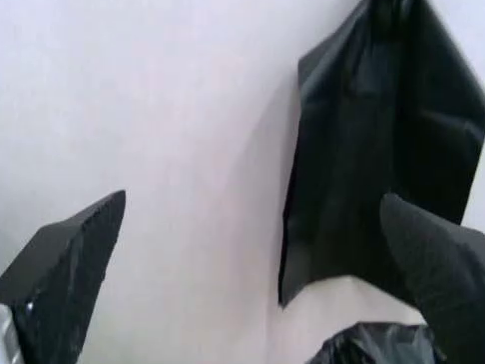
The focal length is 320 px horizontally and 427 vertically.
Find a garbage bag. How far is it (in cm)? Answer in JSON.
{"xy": [397, 113], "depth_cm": 48.2}
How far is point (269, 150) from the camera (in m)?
0.493
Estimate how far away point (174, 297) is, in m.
0.549
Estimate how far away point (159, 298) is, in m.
0.547
